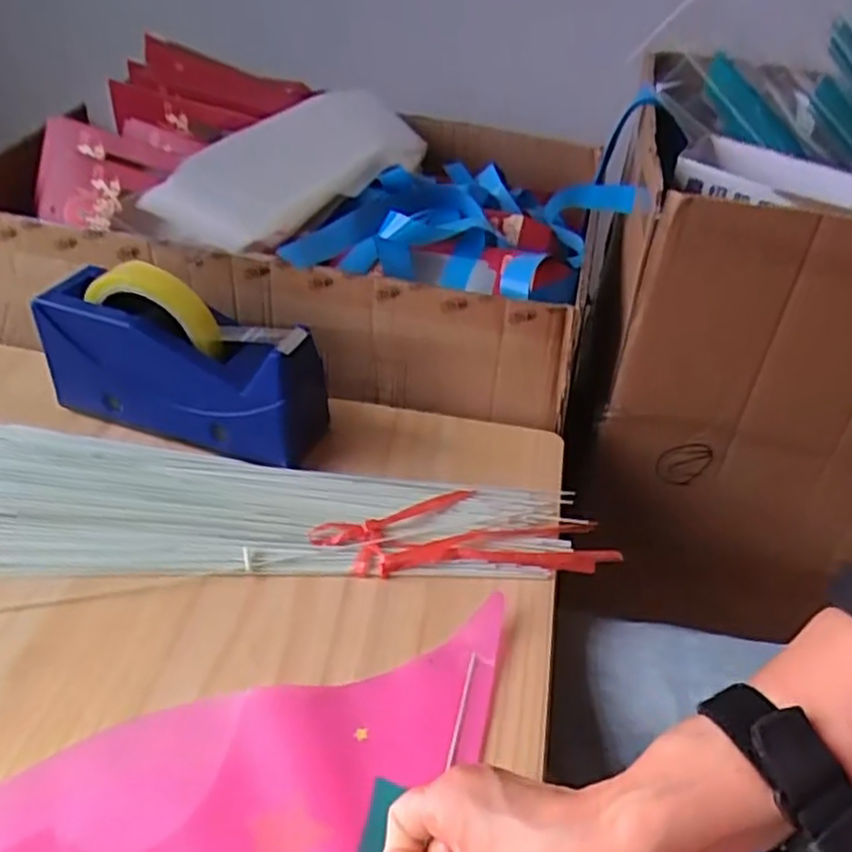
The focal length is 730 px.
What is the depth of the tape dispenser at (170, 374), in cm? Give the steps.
Opposite edges: (34, 323), (329, 411)
Real span ≈ 22.9 cm
Span in pixels = √((329 − 34)² + (411 − 323)²) = 308 px
Distance from the camera = focal length × real span ÷ span in pixels = 730 × 22.9 ÷ 308 = 54.3 cm
